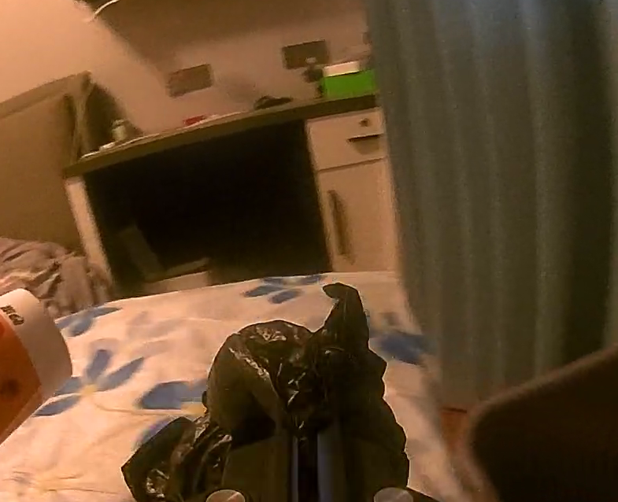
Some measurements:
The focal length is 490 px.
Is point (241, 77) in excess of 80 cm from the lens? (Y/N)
Y
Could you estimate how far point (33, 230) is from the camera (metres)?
Roughly 1.541 m.
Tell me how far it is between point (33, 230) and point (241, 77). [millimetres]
Around 966 mm, point to point.
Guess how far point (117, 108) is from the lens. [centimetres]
About 176.4 cm from the camera.
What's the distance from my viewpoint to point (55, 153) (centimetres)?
Somewhere near 153.8 cm.
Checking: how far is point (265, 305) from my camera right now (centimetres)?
Around 46.7 cm.
